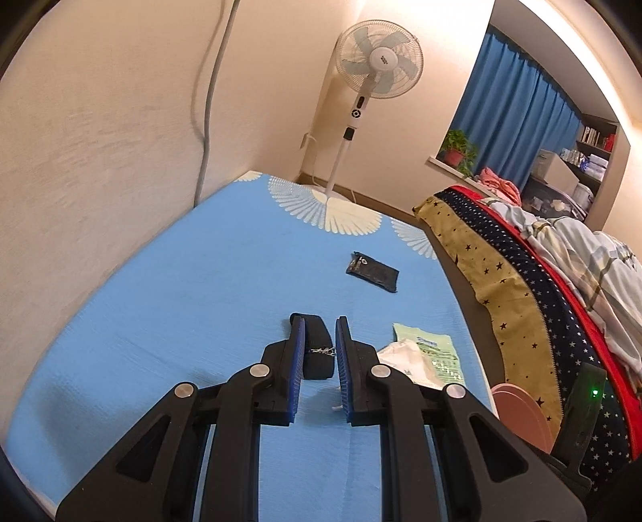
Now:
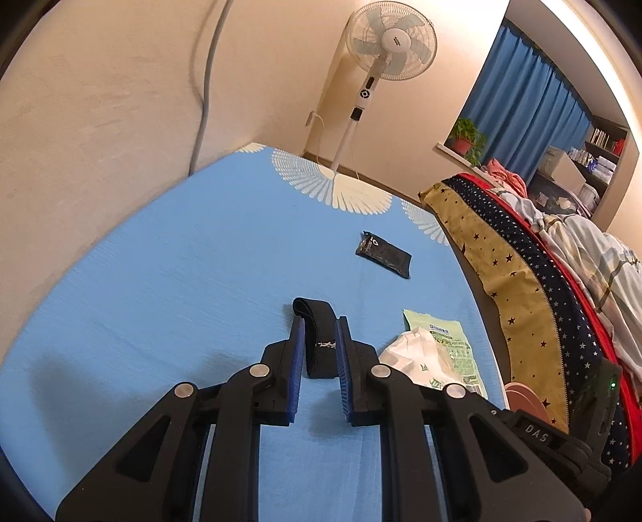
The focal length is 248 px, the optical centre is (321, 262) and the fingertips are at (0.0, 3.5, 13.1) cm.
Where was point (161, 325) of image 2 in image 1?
[174, 338]
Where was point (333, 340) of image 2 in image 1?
[324, 346]
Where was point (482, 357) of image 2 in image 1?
[468, 365]
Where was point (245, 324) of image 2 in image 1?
[248, 337]
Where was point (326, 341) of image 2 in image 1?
[318, 348]
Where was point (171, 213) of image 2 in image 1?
[180, 243]
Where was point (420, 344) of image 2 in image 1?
[406, 353]
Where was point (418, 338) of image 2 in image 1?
[404, 347]
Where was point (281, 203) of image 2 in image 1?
[277, 229]
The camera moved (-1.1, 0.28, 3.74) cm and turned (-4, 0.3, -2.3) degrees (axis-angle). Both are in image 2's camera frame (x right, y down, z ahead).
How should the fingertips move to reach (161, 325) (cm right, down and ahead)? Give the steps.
In image 1: (174, 338)
Lens distortion: too large to triangulate
Depth ≈ 15.1 cm
Right of the camera ≈ -11.8 cm
Down from the camera ≈ 4.6 cm
Offset = (right, down, depth) - fingertips = (-11.8, 4.6, 15.1) - (0.0, 3.5, 13.1) = (-11.8, 1.1, 2.0) cm
Between the fingers? no
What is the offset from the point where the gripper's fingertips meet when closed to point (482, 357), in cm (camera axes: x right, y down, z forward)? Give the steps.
In image 1: (468, 365)
Lens distortion: too large to triangulate
Depth ≈ 24.3 cm
Right of the camera ≈ 20.1 cm
Down from the camera ≈ 11.9 cm
Offset = (right, down, depth) - fingertips = (20.1, 11.9, 24.3) - (0.0, 3.5, 13.1) = (20.1, 8.4, 11.2) cm
Between the fingers? no
